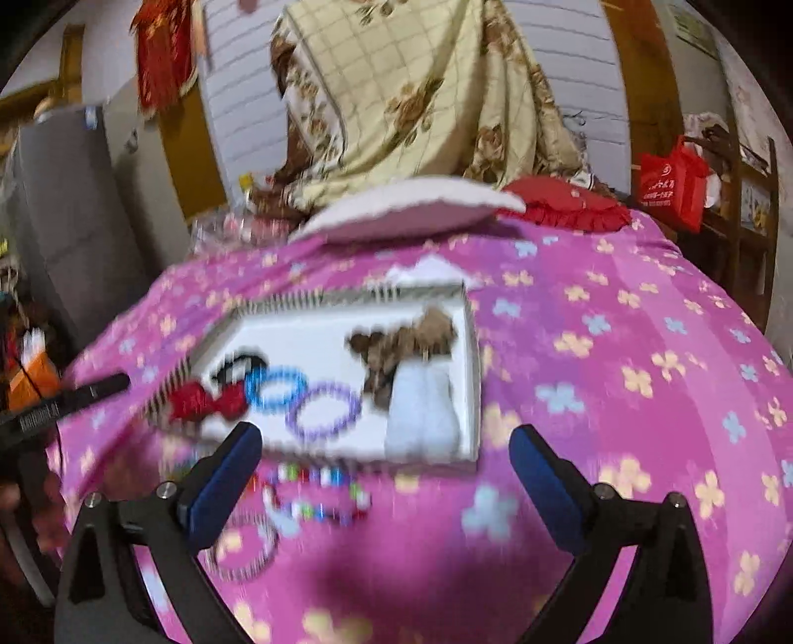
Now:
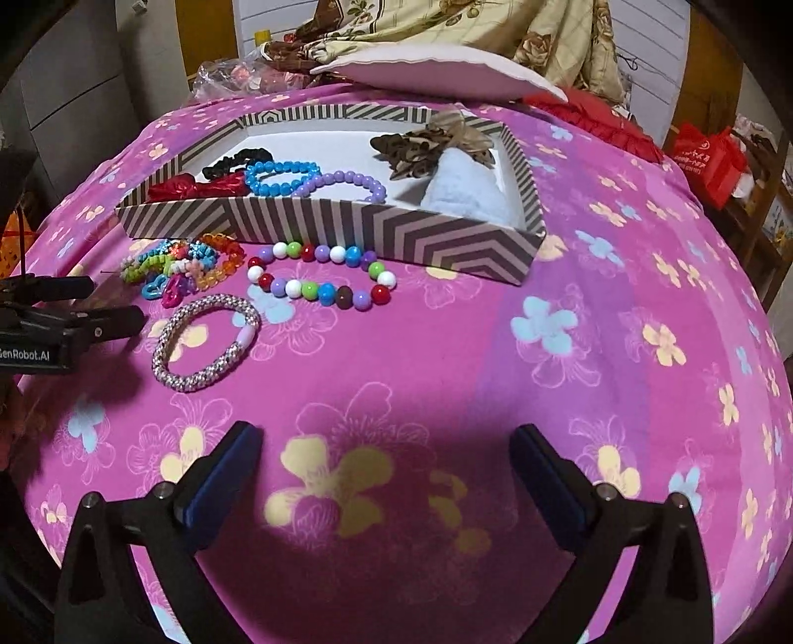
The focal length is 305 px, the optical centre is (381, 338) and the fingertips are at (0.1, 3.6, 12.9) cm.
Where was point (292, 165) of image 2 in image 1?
[283, 369]
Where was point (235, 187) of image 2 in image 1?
[239, 402]
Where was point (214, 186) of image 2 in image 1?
[221, 401]
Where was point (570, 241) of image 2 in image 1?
[528, 407]
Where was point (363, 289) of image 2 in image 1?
[346, 512]
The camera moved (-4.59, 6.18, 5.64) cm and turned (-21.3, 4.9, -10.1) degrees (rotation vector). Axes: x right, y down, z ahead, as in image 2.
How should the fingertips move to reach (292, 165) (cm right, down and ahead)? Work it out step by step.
Match in image 1: (283, 369)
Lens distortion: too large to triangulate
Depth by eye ≈ 23.5 cm
Right of the camera ≈ -8.1 cm
Down from the camera ≈ -15.8 cm
Offset = (right, down, depth) - fingertips = (-8.1, -15.8, 23.5) - (0.1, 3.6, 12.9) = (-8.2, -19.4, 10.6) cm
Would closing now pinch that exact spot? no
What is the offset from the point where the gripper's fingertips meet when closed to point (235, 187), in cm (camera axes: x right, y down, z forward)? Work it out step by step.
Match in image 1: (239, 402)
Lens distortion: too large to triangulate
Depth by eye ≈ 20.7 cm
Right of the camera ≈ -12.1 cm
Down from the camera ≈ -12.4 cm
Offset = (right, down, depth) - fingertips = (-12.1, -12.4, 20.7) - (0.1, 3.6, 12.9) = (-12.2, -16.0, 7.8) cm
Would closing now pinch that exact spot? no
